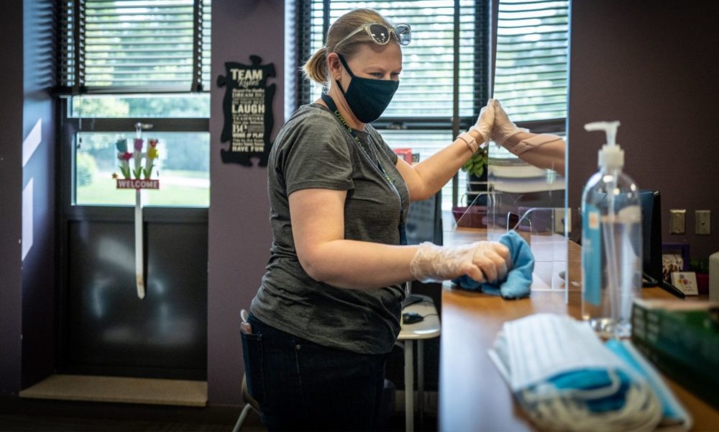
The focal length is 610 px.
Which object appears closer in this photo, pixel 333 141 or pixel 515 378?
pixel 515 378

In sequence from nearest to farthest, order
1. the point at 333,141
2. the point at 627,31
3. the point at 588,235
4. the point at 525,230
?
the point at 588,235 < the point at 333,141 < the point at 525,230 < the point at 627,31

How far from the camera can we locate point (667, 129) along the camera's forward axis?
269cm

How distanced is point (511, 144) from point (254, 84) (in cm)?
169

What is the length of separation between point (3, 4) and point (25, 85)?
415 millimetres

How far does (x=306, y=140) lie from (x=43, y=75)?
2.68m

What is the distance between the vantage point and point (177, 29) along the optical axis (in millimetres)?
3346

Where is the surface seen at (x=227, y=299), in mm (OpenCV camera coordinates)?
(-673, 427, 3115)

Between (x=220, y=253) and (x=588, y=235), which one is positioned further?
(x=220, y=253)

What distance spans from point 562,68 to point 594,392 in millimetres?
868

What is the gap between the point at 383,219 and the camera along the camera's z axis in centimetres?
134

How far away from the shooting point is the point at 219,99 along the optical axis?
310 cm

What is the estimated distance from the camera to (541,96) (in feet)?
4.79

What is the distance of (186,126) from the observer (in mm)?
3367

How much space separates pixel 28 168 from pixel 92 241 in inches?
20.5

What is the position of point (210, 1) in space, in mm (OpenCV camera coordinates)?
(-817, -1175, 3344)

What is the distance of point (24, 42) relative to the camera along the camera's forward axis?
123 inches

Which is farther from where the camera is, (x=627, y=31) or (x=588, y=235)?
(x=627, y=31)

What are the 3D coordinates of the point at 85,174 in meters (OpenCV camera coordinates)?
(-1.55, -0.23, 3.46)

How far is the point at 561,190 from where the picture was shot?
1.36m

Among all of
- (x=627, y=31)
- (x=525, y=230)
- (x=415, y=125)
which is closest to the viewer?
(x=525, y=230)

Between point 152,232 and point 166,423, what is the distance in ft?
3.38

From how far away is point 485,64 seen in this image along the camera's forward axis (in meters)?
3.30
